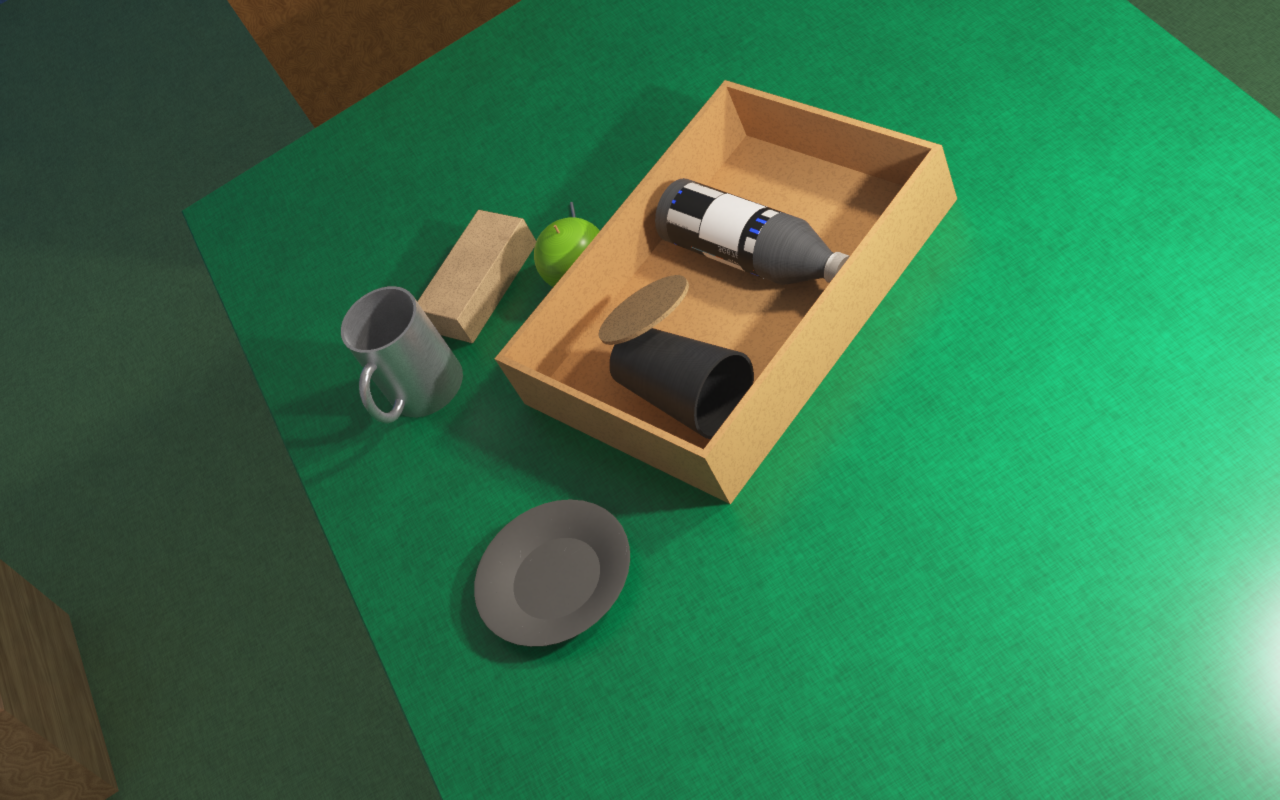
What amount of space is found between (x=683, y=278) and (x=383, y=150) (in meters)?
0.536

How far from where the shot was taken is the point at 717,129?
5.674ft

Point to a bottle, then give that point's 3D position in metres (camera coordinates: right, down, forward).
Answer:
(744, 234), at (0.098, -0.156, 1.604)

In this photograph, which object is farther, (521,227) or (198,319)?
(198,319)

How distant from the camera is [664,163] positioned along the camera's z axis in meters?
1.684

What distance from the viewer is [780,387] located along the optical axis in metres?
1.505

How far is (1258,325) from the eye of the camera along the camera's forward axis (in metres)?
1.435

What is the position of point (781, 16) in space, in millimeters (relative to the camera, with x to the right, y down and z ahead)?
(155, -420, 1864)

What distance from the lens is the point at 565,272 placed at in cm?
167.8

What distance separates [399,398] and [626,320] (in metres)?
0.255

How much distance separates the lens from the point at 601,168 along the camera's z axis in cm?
181.9

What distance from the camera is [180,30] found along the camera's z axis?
3900mm

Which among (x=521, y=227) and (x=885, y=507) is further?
(x=521, y=227)

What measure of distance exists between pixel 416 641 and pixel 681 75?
2.308ft

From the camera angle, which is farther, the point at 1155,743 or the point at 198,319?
the point at 198,319

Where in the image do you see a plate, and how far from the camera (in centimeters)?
(552,572), 152.7 centimeters

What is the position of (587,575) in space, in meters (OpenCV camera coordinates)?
(-0.047, 0.156, 1.512)

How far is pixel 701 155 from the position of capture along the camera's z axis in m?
1.724

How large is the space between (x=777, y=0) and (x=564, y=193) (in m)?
0.328
